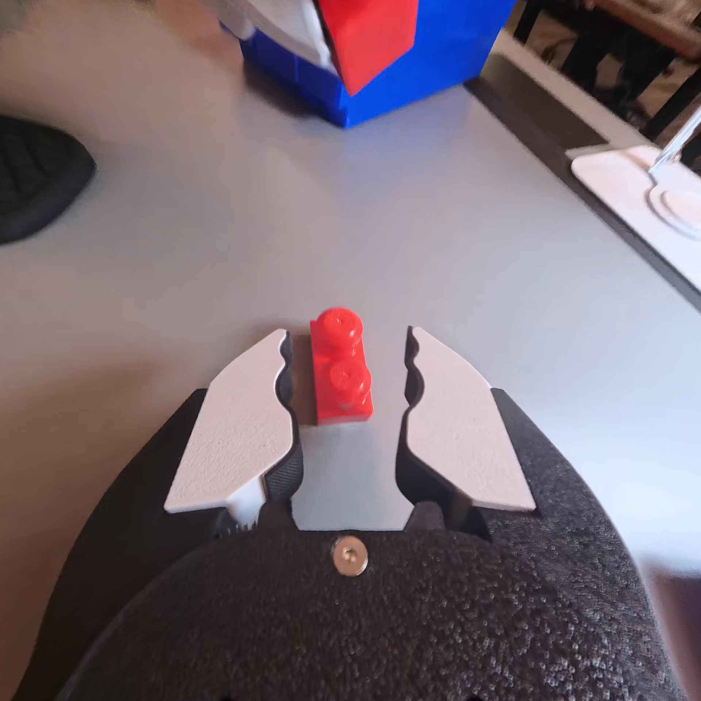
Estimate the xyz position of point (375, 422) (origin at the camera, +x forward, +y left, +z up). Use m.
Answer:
(0.181, -0.015, -0.044)

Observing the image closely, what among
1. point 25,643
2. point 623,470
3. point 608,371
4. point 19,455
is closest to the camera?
point 25,643

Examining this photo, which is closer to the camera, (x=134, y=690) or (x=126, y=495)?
(x=134, y=690)

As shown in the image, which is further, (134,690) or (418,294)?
(418,294)

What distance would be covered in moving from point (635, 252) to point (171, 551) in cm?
40.8

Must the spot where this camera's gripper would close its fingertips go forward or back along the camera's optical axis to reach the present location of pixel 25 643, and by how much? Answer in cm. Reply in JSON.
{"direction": "back", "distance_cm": 2.3}

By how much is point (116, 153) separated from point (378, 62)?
10.54 inches

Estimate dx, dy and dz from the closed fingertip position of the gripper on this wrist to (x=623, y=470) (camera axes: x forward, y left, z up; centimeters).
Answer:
(4.2, -17.3, -8.4)

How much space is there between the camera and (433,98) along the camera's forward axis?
377 millimetres

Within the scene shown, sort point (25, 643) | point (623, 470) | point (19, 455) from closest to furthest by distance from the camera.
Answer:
1. point (25, 643)
2. point (19, 455)
3. point (623, 470)

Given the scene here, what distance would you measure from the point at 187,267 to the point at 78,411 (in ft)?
0.371

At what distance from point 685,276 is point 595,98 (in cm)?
209.3

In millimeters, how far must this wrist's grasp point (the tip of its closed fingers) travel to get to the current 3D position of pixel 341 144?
265

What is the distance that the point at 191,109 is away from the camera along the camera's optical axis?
11.96 inches

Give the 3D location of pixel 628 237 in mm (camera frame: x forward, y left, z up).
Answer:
(294, -278, 113)

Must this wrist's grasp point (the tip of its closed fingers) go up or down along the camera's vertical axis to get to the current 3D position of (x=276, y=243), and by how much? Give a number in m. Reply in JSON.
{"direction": "up", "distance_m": 0.078}

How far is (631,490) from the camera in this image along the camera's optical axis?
181mm

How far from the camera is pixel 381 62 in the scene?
0.387 feet

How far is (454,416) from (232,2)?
0.149 m

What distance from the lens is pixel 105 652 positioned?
0.131 ft

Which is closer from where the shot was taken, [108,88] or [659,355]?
[659,355]

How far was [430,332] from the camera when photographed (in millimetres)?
216

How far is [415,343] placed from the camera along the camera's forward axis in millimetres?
115

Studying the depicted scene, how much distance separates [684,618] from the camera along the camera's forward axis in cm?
15.4

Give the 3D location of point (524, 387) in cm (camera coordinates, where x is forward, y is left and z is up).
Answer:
(20.4, -12.1, -2.6)

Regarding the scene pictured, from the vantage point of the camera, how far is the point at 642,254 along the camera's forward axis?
285mm

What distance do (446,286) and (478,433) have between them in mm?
182
